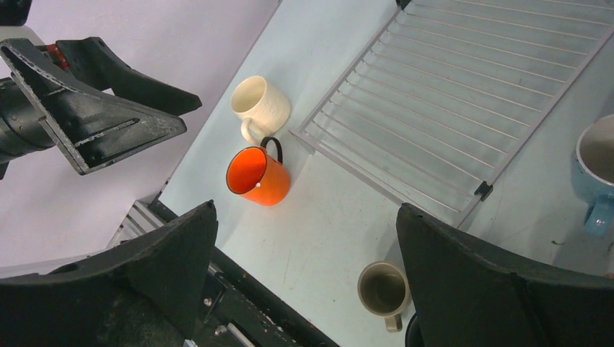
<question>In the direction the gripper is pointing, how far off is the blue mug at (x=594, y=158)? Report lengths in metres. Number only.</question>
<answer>0.154</answer>
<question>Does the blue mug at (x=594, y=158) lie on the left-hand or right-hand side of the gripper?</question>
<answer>right</answer>
